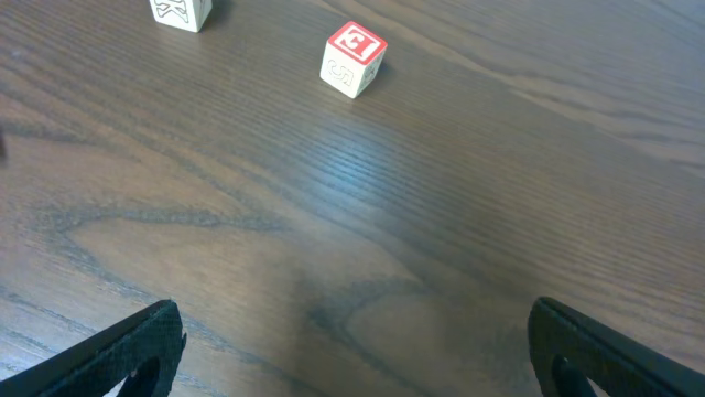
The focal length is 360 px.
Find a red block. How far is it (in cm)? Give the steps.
Position in the image: (355, 57)
Opposite edges: (334, 86), (368, 31)
Size in pixels = sqrt((368 - 334)^2 + (86 - 31)^2) = 65 px
Real size ≈ 4.1 cm
Depth = focal length * real size / size in pixels = 360 * 4.1 / 65 = 22.7 cm
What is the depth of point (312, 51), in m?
0.254
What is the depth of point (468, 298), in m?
0.198
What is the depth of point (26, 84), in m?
0.196
